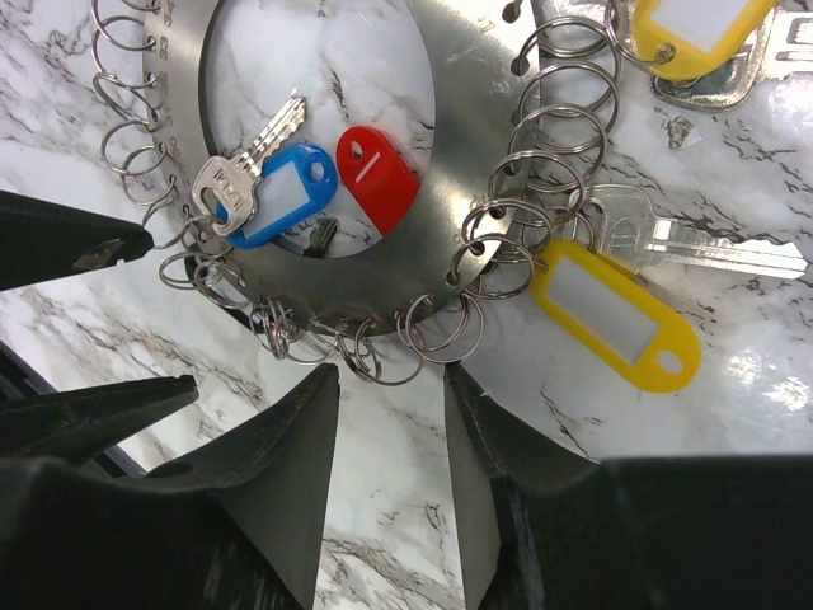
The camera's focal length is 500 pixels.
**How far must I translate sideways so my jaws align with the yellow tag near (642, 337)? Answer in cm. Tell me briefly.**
Roughly 6.2 cm right.

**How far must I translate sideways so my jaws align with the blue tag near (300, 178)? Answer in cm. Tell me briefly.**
2.8 cm left or so.

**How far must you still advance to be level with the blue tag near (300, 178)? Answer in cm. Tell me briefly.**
Still 5.1 cm.

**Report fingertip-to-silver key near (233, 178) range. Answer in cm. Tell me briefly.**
Looks like 8.4 cm.

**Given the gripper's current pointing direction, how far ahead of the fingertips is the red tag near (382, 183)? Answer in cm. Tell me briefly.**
4.0 cm.

